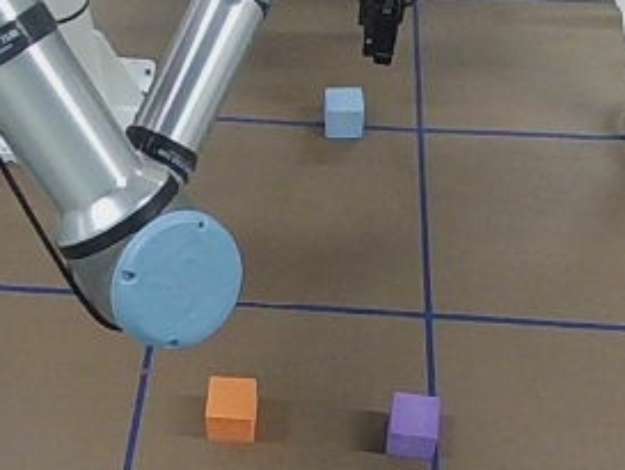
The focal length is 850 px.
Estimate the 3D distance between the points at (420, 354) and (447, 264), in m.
0.174
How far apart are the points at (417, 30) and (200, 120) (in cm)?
92.4
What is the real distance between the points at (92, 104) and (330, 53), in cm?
100.9
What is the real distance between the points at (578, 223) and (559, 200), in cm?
5.6
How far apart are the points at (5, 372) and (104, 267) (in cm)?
54.5
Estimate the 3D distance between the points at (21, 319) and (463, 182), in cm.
73.4
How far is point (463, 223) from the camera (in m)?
1.346
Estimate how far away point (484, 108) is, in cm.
150.2
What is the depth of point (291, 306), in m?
1.245
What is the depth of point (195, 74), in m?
0.846
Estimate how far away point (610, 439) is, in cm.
112.1
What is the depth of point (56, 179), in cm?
67.4
